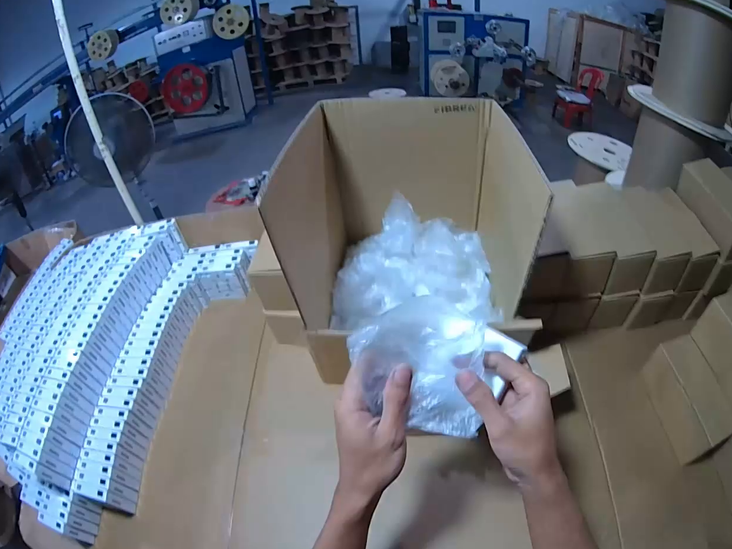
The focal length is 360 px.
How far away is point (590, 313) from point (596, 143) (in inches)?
39.08

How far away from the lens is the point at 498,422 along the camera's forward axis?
0.265m

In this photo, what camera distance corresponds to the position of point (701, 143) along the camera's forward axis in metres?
0.599

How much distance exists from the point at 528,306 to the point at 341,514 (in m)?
0.470

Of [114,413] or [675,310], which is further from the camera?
[675,310]

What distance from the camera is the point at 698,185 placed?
515 mm

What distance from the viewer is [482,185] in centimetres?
65.2

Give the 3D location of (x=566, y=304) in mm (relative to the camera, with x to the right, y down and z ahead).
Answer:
(360, 51, 584)

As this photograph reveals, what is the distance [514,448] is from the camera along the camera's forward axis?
0.252 metres

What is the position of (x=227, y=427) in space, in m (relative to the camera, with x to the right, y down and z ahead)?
(-0.249, 0.266, 0.569)

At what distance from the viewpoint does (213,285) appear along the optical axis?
767 mm

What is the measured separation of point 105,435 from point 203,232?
0.504 meters

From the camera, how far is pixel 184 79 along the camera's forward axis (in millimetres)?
3912

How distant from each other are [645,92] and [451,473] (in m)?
1.080

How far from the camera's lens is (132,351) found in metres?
0.592

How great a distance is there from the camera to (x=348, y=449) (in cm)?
27.3

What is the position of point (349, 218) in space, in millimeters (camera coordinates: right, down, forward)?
(-35, -114, 732)

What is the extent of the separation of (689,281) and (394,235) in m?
0.611

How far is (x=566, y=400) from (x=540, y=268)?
0.785 ft
